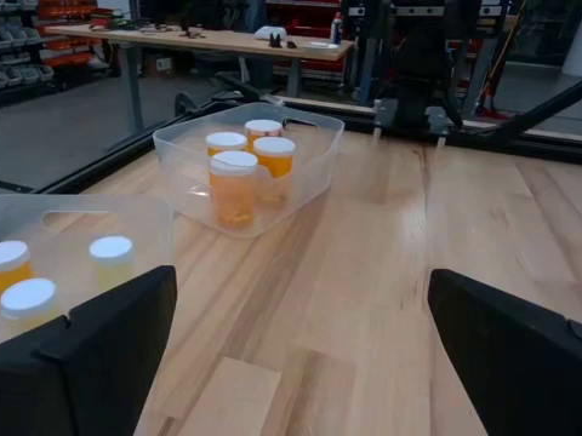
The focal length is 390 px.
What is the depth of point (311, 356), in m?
0.274
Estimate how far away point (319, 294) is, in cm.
33.0
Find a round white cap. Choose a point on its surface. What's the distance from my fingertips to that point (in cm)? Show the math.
Where the fingertips would meet: at (312, 290), depth ≈ 11.0 cm
Round white cap: at (230, 162), depth ≈ 37.8 cm
Ahead = object depth − fingertip depth = 37.8 − 11.0 = 26.8 cm
Right of the fingertips ≈ -5.3 cm
Down from the fingertips ≈ -7.6 cm
Total distance = √(ahead² + right² + down²) = √(26.8² + (-5.3)² + (-7.6)²) = 28.4 cm
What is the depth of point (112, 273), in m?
0.257
